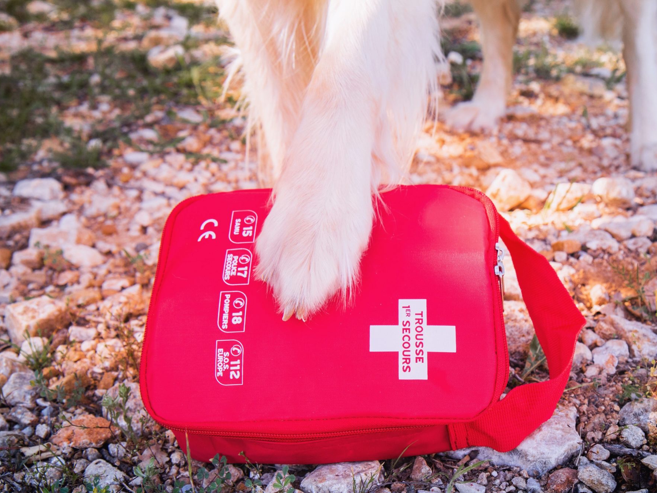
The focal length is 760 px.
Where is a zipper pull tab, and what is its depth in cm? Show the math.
Position in the image: (500, 269)
Opposite edges: (497, 243), (502, 298)
Size in pixels = sqrt((502 - 497)^2 + (298 - 243)^2) = 55 px
Physical size ≈ 3.4 cm
Distance from the camera = focal length * physical size / size in pixels = 760 * 3.4 / 55 = 47.0 cm
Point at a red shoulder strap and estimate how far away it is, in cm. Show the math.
Position in the image: (554, 345)
Opposite edges: (507, 449), (549, 265)
Size in pixels = sqrt((549 - 507)^2 + (449 - 265)^2) = 189 px
Physical size ≈ 11.4 cm
Distance from the camera = focal length * physical size / size in pixels = 760 * 11.4 / 189 = 45.8 cm
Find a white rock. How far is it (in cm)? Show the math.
Position in the image: (541, 445)
Opposite edges: (480, 460), (575, 431)
Size in pixels = sqrt((575 - 480)^2 + (460 - 431)^2) = 99 px
Physical size ≈ 5.9 cm
Distance from the camera = focal length * physical size / size in pixels = 760 * 5.9 / 99 = 45.3 cm
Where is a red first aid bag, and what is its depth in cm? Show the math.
Position in the image: (354, 348)
Opposite edges: (143, 348), (580, 326)
Size in pixels = sqrt((580 - 143)^2 + (348 - 326)^2) = 438 px
Physical size ≈ 25.2 cm
Distance from the camera = focal length * physical size / size in pixels = 760 * 25.2 / 438 = 43.7 cm
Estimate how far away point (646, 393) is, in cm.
47.3
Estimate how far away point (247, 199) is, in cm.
50.2
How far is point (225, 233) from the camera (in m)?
0.478
